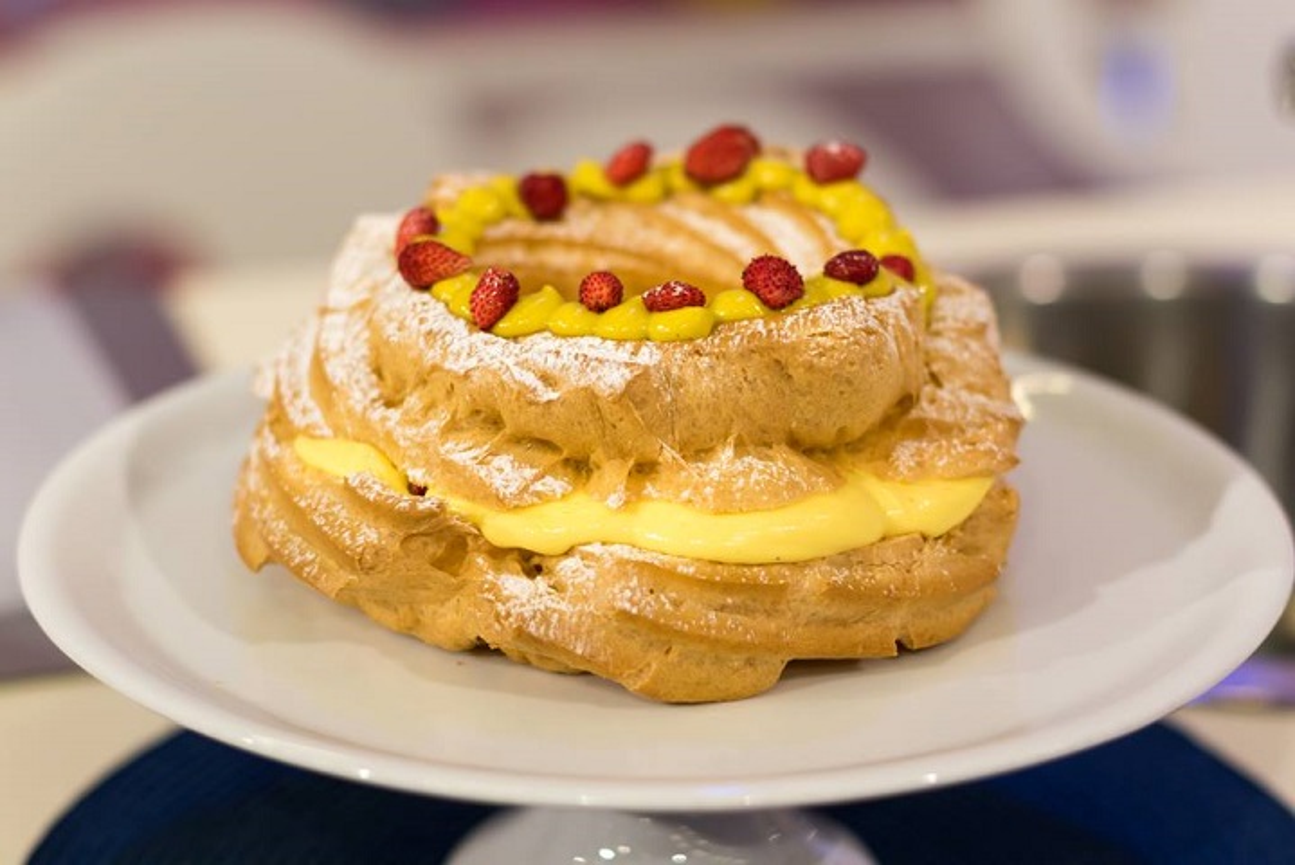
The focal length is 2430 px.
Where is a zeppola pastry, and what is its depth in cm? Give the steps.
Pixel: (645, 424)
Edges: (262, 424), (1018, 424)
Size in pixels = 1018 − 262 = 756 px
True size ≈ 16.6 cm
Depth = focal length × true size / size in pixels = 2430 × 16.6 / 756 = 53.4 cm
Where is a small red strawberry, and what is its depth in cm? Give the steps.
Pixel: (721, 155)
Edges: (687, 172), (755, 137)
Size in pixels = √((755 − 687)² + (172 − 137)²) = 76 px
True size ≈ 2.0 cm
Depth = focal length × true size / size in pixels = 2430 × 2.0 / 76 = 63.9 cm
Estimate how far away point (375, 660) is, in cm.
53.3
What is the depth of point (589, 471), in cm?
53.0
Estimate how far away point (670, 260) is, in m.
0.605
